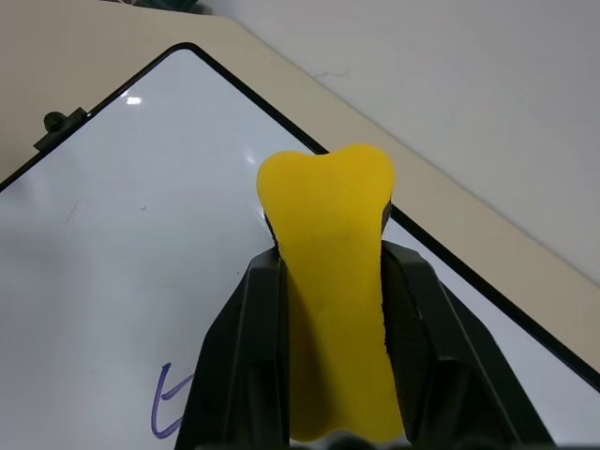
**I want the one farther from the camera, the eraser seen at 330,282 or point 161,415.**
Point 161,415.

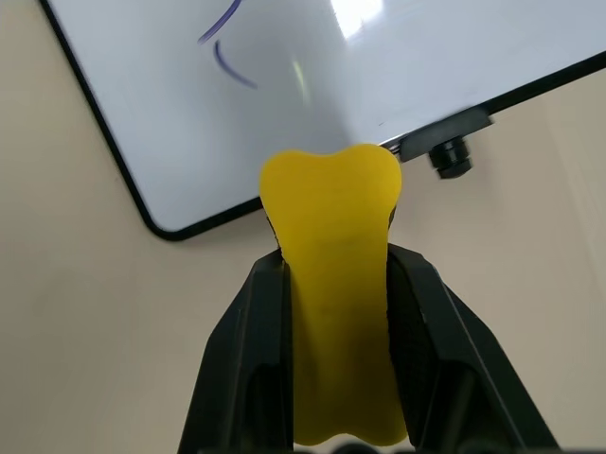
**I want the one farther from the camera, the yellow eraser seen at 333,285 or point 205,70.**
Point 205,70.

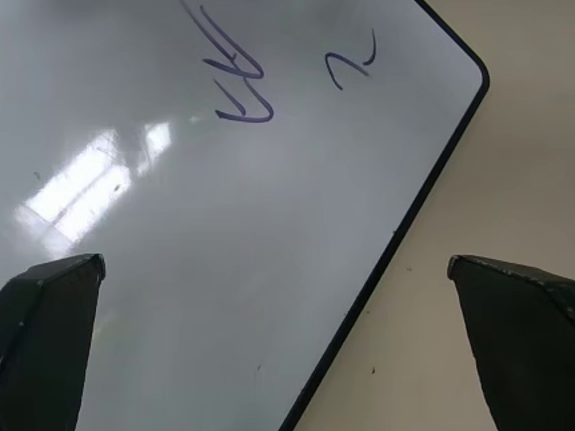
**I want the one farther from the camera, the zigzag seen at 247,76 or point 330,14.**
Point 330,14.

